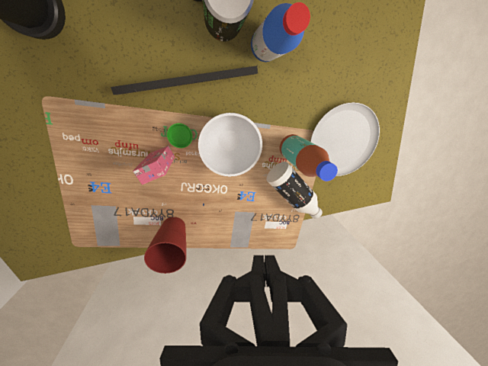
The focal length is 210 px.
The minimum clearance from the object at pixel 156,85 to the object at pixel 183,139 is 2.6 inches.
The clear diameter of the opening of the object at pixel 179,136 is 1.8 inches.
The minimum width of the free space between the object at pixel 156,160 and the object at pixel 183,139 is 0.4 inches.
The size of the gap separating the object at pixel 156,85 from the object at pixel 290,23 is 0.5 inches.
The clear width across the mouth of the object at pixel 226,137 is 4.6 inches.
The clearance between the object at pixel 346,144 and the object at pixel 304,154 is 0.4 inches.
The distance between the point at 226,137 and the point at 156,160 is 6.3 inches.
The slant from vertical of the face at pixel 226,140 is 90 deg.
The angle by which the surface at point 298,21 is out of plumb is 90 deg.
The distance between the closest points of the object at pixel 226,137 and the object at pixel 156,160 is 2.3 inches.
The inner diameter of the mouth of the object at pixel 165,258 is 3.0 inches.
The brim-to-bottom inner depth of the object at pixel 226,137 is 2.0 inches.
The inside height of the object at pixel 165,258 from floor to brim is 4.2 inches.
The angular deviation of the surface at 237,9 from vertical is 90 deg.
